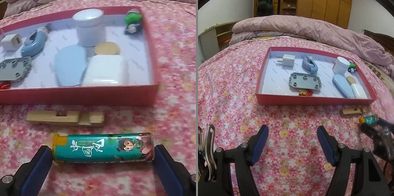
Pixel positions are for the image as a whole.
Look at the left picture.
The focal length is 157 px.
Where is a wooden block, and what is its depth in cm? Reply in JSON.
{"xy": [65, 118], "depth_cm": 13.7}
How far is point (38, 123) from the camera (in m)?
0.149
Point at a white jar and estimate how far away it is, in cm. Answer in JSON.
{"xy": [89, 29], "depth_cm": 18.2}
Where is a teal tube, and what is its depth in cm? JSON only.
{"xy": [102, 147], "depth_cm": 11.4}
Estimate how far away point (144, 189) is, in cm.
10.8
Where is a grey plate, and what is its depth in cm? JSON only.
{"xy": [12, 68], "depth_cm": 19.7}
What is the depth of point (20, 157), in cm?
13.2
